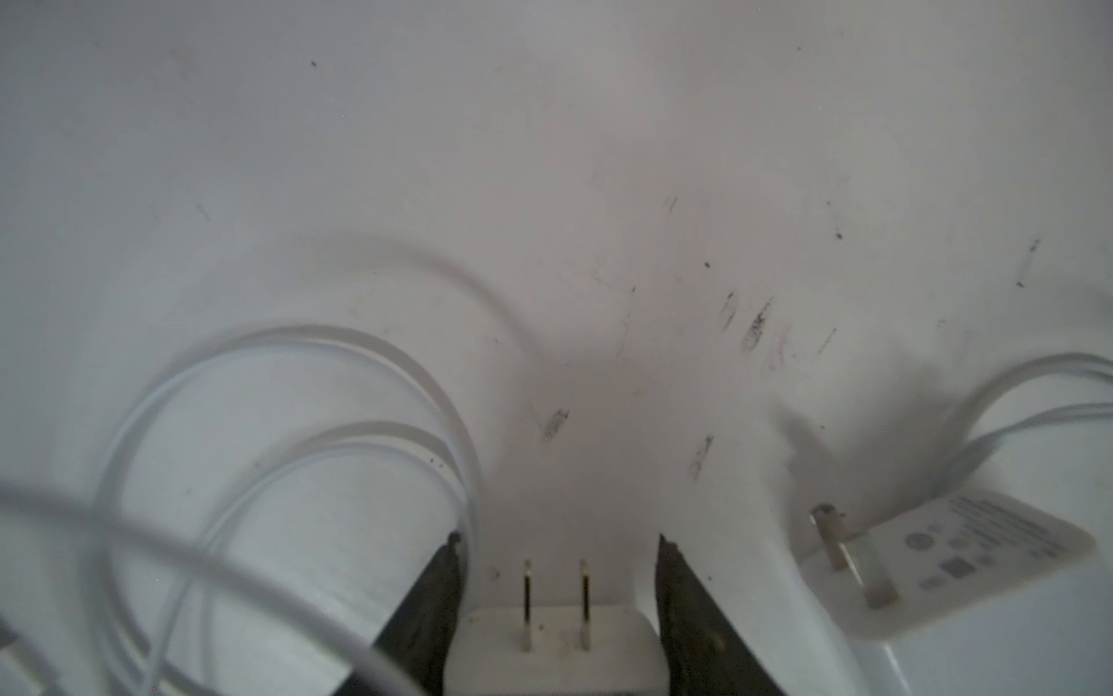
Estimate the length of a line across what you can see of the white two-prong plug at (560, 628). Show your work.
Actual size ≈ 4.4 cm
Endpoints: (457, 628), (652, 628)
Size in the image = 652 − 457 = 195 px
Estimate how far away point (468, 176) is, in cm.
10.4
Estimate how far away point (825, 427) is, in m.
0.109
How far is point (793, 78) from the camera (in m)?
0.113
